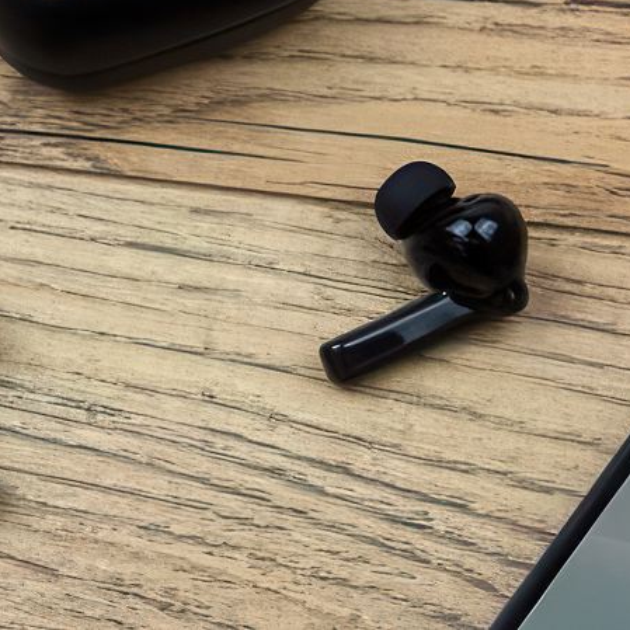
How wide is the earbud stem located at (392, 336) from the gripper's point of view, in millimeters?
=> Probably around 6 mm.
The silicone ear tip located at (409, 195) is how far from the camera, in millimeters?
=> Roughly 268 mm.
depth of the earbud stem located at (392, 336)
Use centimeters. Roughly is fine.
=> Around 27 cm.
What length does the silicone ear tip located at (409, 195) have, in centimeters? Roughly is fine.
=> Looks like 1 cm.
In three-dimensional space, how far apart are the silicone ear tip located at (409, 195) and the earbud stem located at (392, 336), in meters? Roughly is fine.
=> They're about 0.02 m apart.
